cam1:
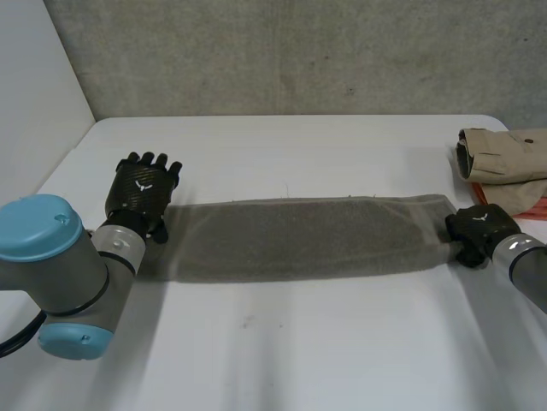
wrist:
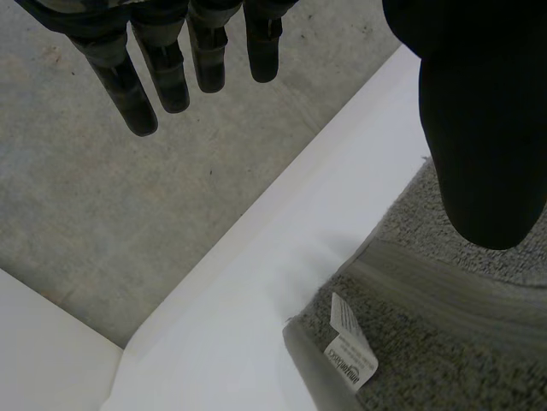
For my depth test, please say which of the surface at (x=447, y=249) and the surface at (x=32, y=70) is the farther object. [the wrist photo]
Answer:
The surface at (x=32, y=70) is further.
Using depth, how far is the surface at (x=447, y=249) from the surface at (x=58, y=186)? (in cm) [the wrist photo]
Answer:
It comes to 60.0 cm.
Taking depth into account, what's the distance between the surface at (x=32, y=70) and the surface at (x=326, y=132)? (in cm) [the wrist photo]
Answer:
Straight line: 50.1 cm.
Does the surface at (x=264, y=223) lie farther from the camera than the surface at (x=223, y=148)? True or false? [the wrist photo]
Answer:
false
